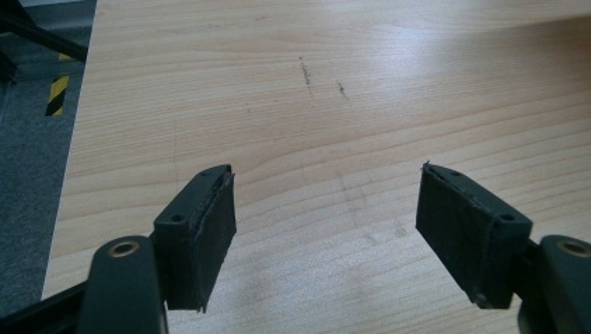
What's nearer the camera in this picture, the point at x=364, y=122 or the point at x=52, y=88?
point at x=364, y=122
Please determine how far apart the point at x=499, y=67 and the point at x=234, y=28 are. (in mm) Number only.
194
Is the point at x=234, y=28 less than 400 mm from the camera?
Yes
From the camera, how far is the point at x=528, y=62? (in mm) Number only.
217
Which object, the point at x=499, y=67 or the point at x=315, y=146, has more distance to the camera?
point at x=499, y=67
Guess how far the point at x=163, y=52 is from the lens. (in mm) Number only.
214
From the point at x=528, y=62, how far is the point at x=364, y=122? (in mm) Number only.
139
